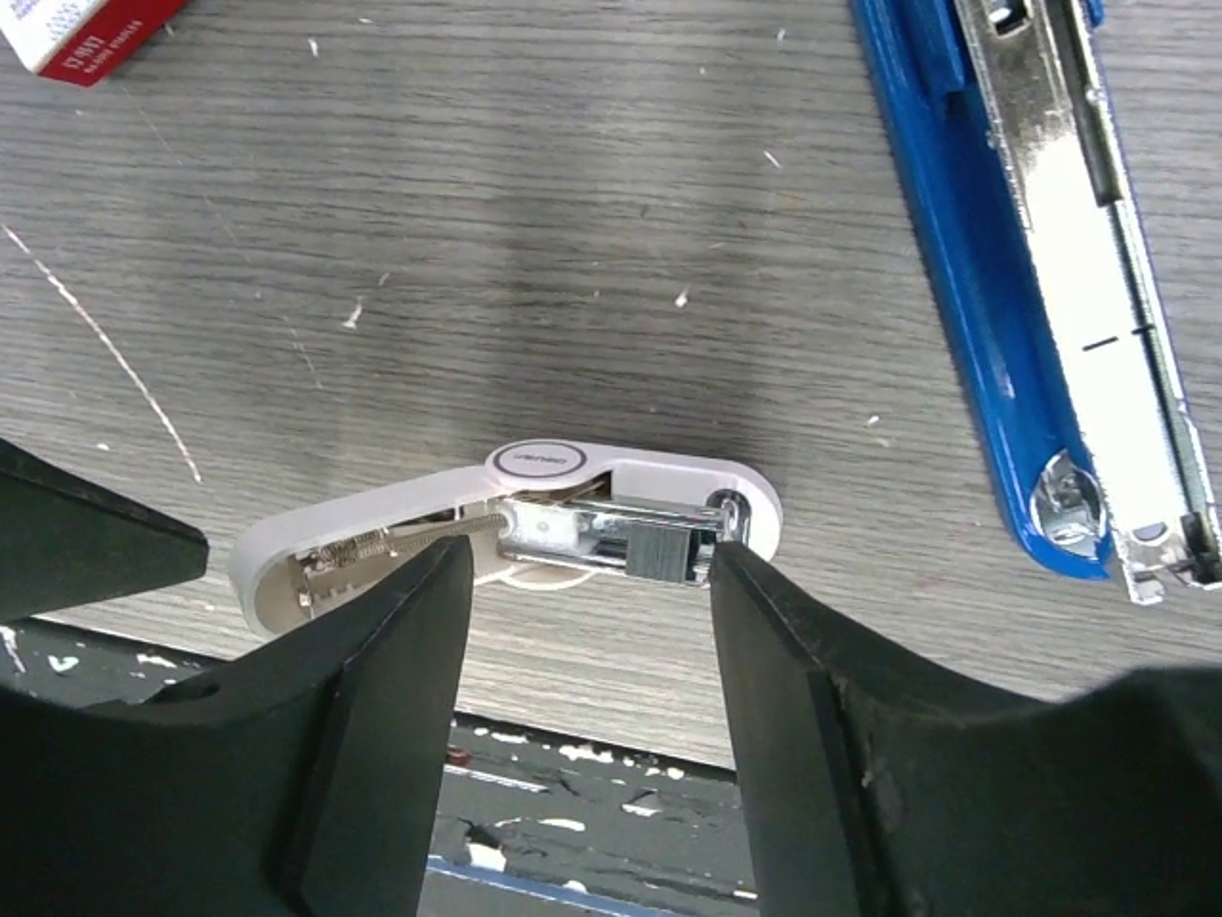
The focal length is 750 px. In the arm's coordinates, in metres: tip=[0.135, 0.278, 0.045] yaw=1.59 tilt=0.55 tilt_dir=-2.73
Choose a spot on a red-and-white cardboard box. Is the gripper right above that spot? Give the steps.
Red-and-white cardboard box: at (65, 39)
Going straight down, the gripper lands at: (601, 535)
Gap right in the picture: about -0.114 m
Gap up in the picture: about 0.098 m
Picture right, in the arm's axes = (cos(yaw), sin(yaw)) = (cos(1.59), sin(1.59)) = (-0.019, 1.000)
Picture up, in the arm's axes = (-sin(yaw), cos(yaw)) = (-1.000, -0.019)
Move = gap right * picture right + gap up * picture up = -0.114 * (-0.019, 1.000) + 0.098 * (-1.000, -0.019) = (-0.096, -0.116) m
New position = tip + move = (0.135, 0.278) + (-0.096, -0.116) = (0.039, 0.162) m
Distance to move = sqrt((-0.096)^2 + (-0.116)^2) = 0.151 m
Lined up (within 0.02 m)? 0.151 >= 0.02, so no
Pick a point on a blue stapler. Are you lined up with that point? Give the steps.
Blue stapler: at (990, 86)
Going straight down, the gripper lands at: (601, 535)
Gap right in the picture: about 0.061 m
Gap up in the picture: about 0.084 m
Picture right, in the arm's axes = (cos(yaw), sin(yaw)) = (cos(1.59), sin(1.59)) = (-0.019, 1.000)
Picture up, in the arm's axes = (-sin(yaw), cos(yaw)) = (-1.000, -0.019)
Move = gap right * picture right + gap up * picture up = 0.061 * (-0.019, 1.000) + 0.084 * (-1.000, -0.019) = (-0.085, 0.059) m
New position = tip + move = (0.135, 0.278) + (-0.085, 0.059) = (0.050, 0.337) m
Distance to move = sqrt((-0.085)^2 + 0.059^2) = 0.103 m
Lined up (within 0.02 m)? 0.103 >= 0.02, so no
